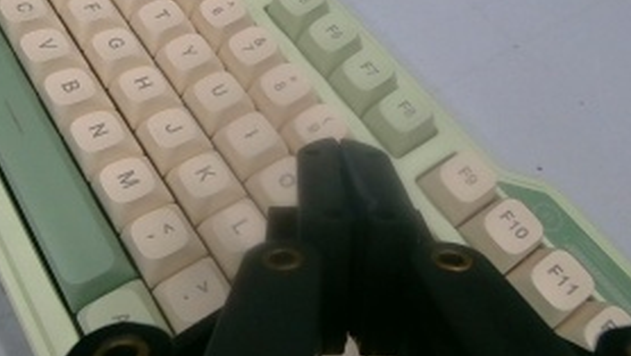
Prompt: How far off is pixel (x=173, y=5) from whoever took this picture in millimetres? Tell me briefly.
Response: The photo places pixel (x=173, y=5) at a depth of 168 mm.

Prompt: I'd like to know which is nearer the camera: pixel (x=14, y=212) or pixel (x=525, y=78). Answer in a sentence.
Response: When pixel (x=14, y=212) and pixel (x=525, y=78) are compared by distance to the camera, the closer is pixel (x=14, y=212).

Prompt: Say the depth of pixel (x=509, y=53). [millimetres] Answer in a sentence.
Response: Seen from the camera, pixel (x=509, y=53) lies at a depth of 243 mm.

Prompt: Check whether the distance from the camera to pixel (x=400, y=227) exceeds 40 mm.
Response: yes

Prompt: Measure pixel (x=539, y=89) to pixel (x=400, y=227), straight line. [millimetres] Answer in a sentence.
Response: The direct distance between pixel (x=539, y=89) and pixel (x=400, y=227) works out to 186 mm.

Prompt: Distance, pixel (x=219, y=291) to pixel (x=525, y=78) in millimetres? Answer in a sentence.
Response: The segment joining pixel (x=219, y=291) and pixel (x=525, y=78) has a length of 183 mm.

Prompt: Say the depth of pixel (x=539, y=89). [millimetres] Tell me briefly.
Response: From the lens, pixel (x=539, y=89) is about 234 mm away.

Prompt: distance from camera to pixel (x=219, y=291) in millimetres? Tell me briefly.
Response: The camera depth at pixel (x=219, y=291) is 125 mm.

